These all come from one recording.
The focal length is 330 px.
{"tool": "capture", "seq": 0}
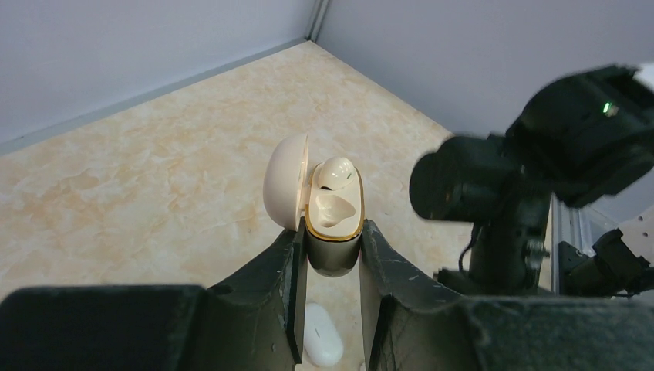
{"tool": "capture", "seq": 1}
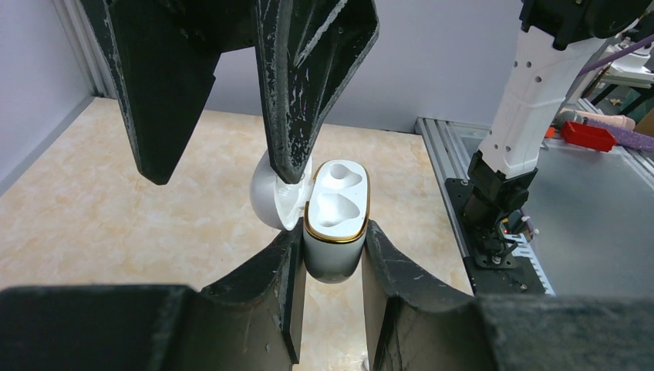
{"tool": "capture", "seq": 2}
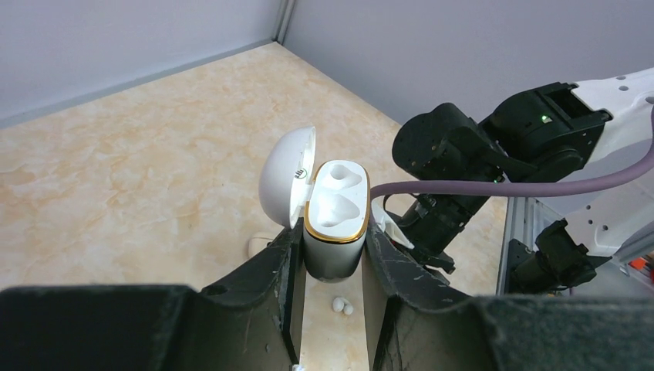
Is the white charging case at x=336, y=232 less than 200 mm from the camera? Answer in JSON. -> {"result": true}
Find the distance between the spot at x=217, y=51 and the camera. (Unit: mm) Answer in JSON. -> {"result_mm": 753}
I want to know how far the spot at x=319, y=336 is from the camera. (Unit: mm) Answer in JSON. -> {"result_mm": 404}
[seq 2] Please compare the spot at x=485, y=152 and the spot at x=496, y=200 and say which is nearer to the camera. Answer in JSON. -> {"result": "spot at x=485, y=152"}
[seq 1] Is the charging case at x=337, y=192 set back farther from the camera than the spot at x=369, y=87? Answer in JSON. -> {"result": false}
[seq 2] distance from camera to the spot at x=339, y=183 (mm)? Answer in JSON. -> {"result_mm": 130}
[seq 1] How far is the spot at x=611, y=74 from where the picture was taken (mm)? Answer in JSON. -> {"result_mm": 1121}
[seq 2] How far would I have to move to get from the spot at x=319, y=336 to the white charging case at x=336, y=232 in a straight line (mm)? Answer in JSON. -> {"result_mm": 338}
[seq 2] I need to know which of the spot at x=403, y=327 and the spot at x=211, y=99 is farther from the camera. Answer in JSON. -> {"result": "spot at x=211, y=99"}
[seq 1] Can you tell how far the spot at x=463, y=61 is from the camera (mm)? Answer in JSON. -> {"result_mm": 714}
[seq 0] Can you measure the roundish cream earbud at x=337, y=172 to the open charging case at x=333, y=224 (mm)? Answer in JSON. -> {"result_mm": 24}
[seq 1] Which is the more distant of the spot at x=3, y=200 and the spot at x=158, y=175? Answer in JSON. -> {"result": "spot at x=3, y=200"}
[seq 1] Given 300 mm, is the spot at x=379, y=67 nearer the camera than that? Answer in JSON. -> {"result": false}
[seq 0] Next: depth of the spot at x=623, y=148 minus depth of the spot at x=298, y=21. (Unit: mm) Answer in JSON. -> {"result_mm": -630}
